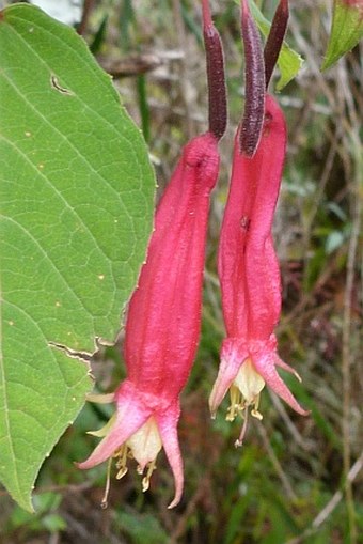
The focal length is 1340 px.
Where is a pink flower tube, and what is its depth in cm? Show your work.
Position in the image: (251, 275)
Opposite edges: (241, 441), (267, 95)
Size in pixels = sqrt((267 - 241)^2 + (441 - 95)^2) = 347 px
True size ≈ 5.5 cm
Distance = focal length * true size / size in pixels = 1340 * 5.5 / 347 = 21.2 cm
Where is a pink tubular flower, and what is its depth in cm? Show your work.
Position in the image: (164, 322)
Opposite edges: (145, 488), (200, 136)
Size in pixels = sqrt((200 - 145)^2 + (488 - 136)^2) = 356 px
True size ≈ 5.5 cm
Distance = focal length * true size / size in pixels = 1340 * 5.5 / 356 = 20.7 cm
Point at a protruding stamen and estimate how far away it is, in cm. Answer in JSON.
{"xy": [107, 485], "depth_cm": 21.4}
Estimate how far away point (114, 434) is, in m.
0.20
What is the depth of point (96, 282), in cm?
18.8
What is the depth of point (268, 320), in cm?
21.1
